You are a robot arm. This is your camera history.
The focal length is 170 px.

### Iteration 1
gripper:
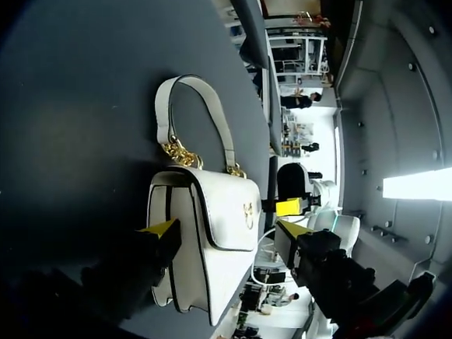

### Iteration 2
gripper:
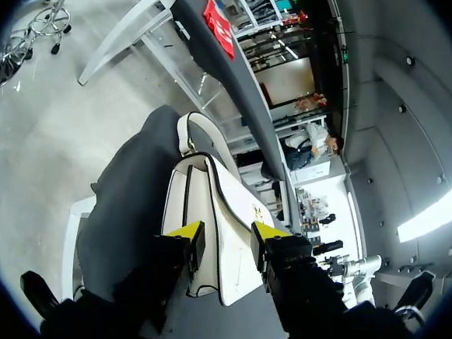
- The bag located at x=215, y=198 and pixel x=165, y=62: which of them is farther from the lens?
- pixel x=165, y=62
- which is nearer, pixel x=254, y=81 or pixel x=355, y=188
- pixel x=254, y=81
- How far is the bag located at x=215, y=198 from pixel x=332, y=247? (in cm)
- approximately 531.8 centimetres
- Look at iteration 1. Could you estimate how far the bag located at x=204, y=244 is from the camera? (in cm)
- approximately 10.1 centimetres
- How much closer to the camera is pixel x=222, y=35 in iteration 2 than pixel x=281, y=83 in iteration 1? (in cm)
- 327.3 centimetres
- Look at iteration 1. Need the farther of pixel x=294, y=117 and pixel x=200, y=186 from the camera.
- pixel x=294, y=117
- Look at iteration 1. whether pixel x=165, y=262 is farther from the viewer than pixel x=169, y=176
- no
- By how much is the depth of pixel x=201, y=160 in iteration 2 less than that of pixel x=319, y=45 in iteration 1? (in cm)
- 215.9 centimetres
